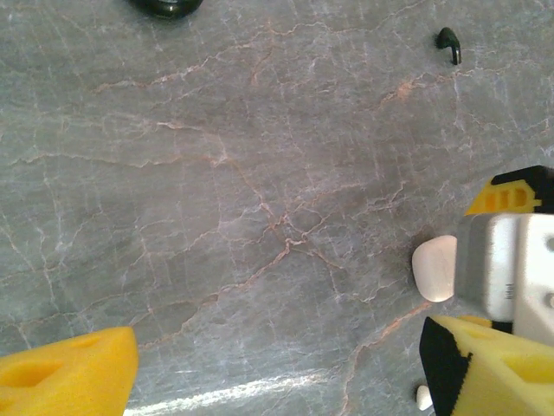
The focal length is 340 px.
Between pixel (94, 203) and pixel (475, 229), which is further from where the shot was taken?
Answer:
pixel (94, 203)
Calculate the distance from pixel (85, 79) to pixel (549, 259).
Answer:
21.7 centimetres
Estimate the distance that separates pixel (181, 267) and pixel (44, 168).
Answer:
8.3 centimetres
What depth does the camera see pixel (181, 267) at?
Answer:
18.8 centimetres
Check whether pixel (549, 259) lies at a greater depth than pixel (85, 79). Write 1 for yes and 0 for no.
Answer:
0
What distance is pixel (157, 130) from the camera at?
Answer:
18.4 centimetres
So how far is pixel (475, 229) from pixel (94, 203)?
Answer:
17.6 centimetres
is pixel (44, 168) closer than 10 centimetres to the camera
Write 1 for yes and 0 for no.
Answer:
0
